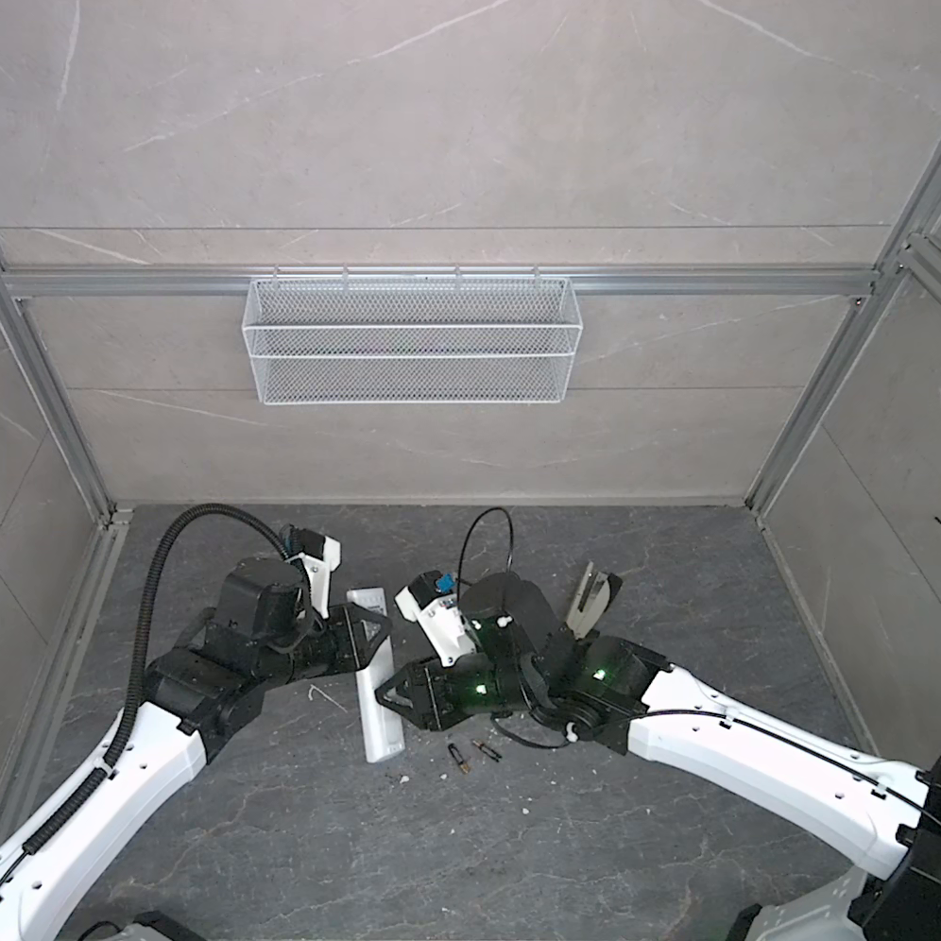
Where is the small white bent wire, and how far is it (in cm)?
(313, 687), 99.9 cm
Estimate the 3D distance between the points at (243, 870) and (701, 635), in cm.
74.0
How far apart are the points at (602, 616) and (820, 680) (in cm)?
32.4
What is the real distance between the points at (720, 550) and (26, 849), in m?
1.087
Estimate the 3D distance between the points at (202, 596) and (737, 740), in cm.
83.5
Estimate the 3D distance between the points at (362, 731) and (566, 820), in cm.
32.9
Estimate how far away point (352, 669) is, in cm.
65.4
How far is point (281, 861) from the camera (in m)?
0.844
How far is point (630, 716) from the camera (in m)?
0.511
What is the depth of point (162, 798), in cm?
50.4
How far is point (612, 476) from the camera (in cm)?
122.9
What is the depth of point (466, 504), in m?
1.236
